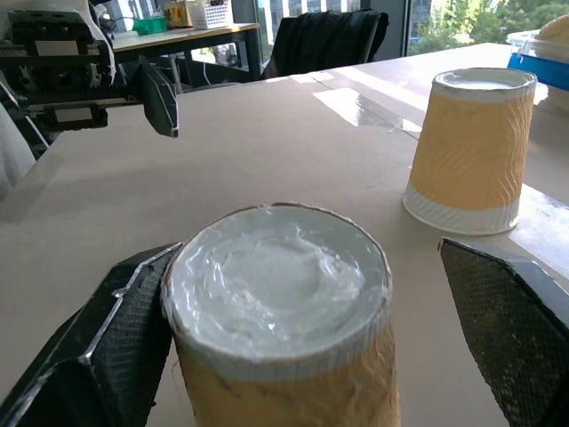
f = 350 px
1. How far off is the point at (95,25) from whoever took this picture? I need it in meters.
About 0.207 m from the camera.
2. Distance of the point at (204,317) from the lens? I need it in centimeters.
7.1 cm, roughly.
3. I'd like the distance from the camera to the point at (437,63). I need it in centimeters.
About 61.2 cm from the camera.
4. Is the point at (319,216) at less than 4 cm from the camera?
no
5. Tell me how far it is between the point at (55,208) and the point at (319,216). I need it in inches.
Straight line: 12.1 in.
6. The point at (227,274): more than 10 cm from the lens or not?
no
